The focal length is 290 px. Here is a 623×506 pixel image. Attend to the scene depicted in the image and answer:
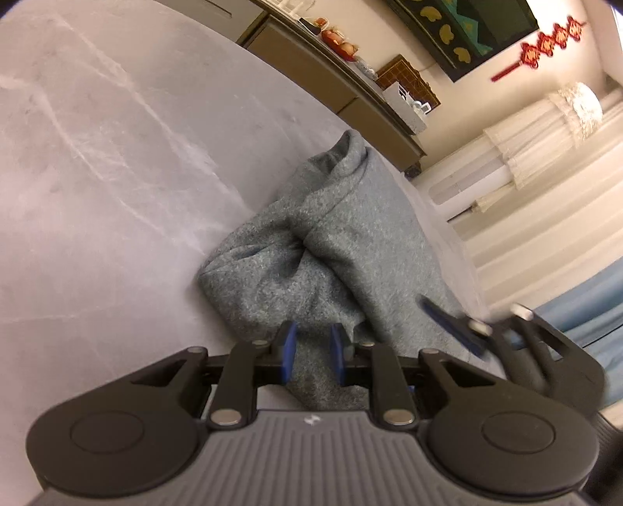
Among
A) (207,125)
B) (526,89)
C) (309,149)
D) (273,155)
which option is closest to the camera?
(207,125)

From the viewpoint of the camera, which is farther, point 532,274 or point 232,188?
point 532,274

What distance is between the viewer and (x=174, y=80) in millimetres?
228

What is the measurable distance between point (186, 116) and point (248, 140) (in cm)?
6.9

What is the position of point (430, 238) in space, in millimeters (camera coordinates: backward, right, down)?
(-559, 237, -55)

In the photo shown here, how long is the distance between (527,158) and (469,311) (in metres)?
1.55

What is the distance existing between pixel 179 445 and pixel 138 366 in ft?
0.29

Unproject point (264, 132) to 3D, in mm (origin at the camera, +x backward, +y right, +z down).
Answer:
(-296, -55, -148)

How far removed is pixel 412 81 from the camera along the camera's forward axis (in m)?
1.47

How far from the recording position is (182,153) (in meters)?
0.20

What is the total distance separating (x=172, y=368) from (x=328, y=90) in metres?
1.44

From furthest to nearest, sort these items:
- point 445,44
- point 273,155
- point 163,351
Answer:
point 445,44 → point 273,155 → point 163,351

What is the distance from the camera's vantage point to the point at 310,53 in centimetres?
105.6

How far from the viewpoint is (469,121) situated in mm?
1702

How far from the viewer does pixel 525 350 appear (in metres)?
0.13

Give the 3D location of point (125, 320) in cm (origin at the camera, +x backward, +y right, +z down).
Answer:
(-12.3, -9.5, 2.8)

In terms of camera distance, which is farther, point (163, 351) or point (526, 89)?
point (526, 89)

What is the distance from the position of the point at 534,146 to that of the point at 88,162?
207.6 centimetres

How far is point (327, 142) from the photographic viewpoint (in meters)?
0.41

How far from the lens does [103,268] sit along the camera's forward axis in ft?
0.41

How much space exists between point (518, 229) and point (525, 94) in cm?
102.6

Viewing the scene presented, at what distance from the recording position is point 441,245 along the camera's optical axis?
607mm
